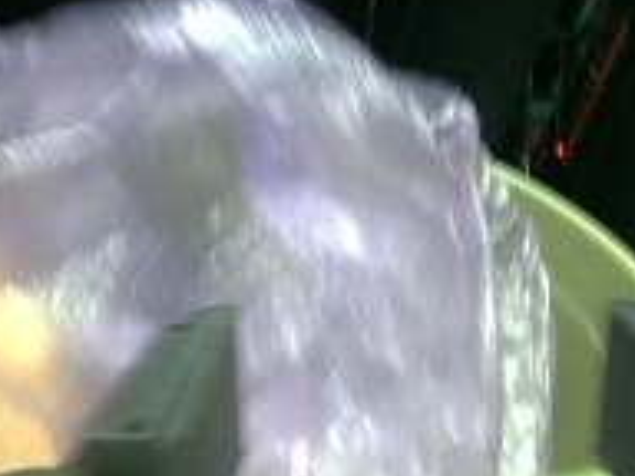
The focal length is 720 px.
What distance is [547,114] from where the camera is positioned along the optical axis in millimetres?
2005

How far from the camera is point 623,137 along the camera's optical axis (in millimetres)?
1910

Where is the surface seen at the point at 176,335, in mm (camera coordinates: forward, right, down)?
(90, -17, 12)

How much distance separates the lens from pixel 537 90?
1963 mm

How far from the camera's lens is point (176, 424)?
0.222 ft

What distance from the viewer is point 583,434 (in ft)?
0.870

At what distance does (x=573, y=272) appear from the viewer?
0.288 metres

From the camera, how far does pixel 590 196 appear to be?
2.039m

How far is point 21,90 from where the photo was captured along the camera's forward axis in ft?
0.580

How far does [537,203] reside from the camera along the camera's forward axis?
302 millimetres

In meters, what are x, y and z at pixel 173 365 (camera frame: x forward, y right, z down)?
(0.081, -0.016, 0.014)
